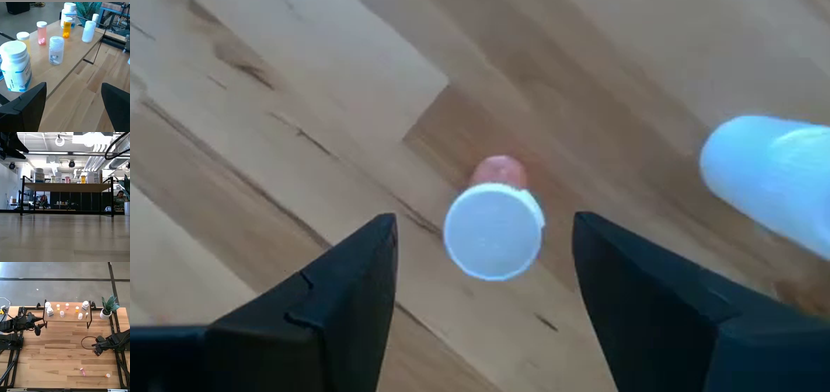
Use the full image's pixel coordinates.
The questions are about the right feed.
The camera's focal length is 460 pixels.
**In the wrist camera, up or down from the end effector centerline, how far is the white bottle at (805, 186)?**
0.008 meters up

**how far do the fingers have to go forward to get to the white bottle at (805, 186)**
0.008 meters

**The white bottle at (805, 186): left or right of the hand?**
right

